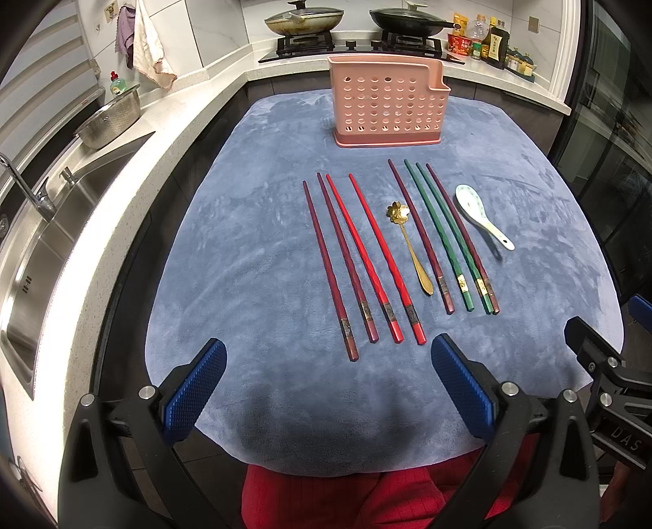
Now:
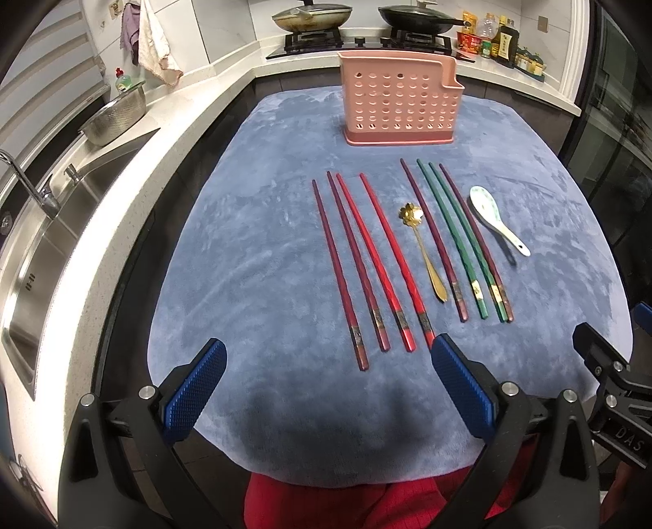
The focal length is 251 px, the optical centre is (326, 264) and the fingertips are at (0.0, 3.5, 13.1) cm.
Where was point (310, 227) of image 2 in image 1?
[301, 226]
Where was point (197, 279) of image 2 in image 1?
[193, 277]
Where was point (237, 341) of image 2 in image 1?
[232, 336]
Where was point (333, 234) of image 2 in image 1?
[323, 233]
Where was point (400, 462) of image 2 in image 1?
[392, 451]
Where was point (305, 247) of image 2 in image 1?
[296, 245]
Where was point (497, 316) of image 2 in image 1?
[483, 308]
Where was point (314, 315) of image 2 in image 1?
[306, 309]
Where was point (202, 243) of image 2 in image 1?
[197, 243]
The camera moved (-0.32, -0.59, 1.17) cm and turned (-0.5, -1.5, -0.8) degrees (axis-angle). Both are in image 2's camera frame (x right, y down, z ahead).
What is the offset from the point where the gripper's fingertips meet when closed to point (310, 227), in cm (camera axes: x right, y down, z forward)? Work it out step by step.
Same point in image 1: (301, 226)
Lens distortion: small
Corrected for the turn = (301, 226) rotated by (0.5, 1.5, 0.8) degrees = (308, 224)
Shift in y = 224 - 227 = -3 px, too small to triangulate
Estimated depth: about 28.4 cm
Right of the camera = (x - centre x) * depth / focal length = (310 - 326) * 28.4 / 251 = -1.8 cm
Down from the camera = (y - centre y) * depth / focal length = (227 - 264) * 28.4 / 251 = -4.2 cm
From the fingertips = (right, down, depth) - fingertips = (-1.8, -4.2, 28.4) - (0.0, 3.5, 13.1) = (-1.8, -7.7, 15.3) cm
Between the fingers? no
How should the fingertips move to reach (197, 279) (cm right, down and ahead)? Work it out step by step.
Same point in image 1: (193, 277)
Lens distortion: too large to triangulate
Estimated depth: about 26.5 cm
Right of the camera: about -15.0 cm
Down from the camera: about 1.8 cm
From the fingertips = (right, down, depth) - fingertips = (-15.0, 1.8, 26.5) - (0.0, 3.5, 13.1) = (-15.0, -1.7, 13.4) cm
Between the fingers? no
